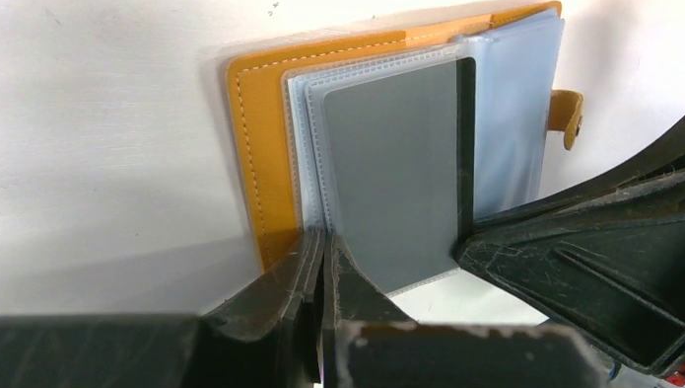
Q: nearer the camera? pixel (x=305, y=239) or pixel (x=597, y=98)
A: Between pixel (x=305, y=239) and pixel (x=597, y=98), the one more in the foreground is pixel (x=305, y=239).
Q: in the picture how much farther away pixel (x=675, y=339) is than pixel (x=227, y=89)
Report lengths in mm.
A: The difference in camera distance, pixel (x=675, y=339) minus pixel (x=227, y=89), is 38 mm.
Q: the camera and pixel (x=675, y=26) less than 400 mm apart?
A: yes
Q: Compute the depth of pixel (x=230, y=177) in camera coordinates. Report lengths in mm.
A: The depth of pixel (x=230, y=177) is 128 mm.
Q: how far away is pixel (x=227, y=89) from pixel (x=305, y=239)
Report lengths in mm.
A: The segment joining pixel (x=305, y=239) and pixel (x=227, y=89) has a length of 49 mm.
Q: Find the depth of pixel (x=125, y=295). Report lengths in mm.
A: Looking through the camera, pixel (x=125, y=295) is about 121 mm away.
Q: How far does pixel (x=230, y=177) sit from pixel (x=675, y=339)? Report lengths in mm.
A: The real-world distance between pixel (x=675, y=339) and pixel (x=230, y=177) is approximately 168 mm.
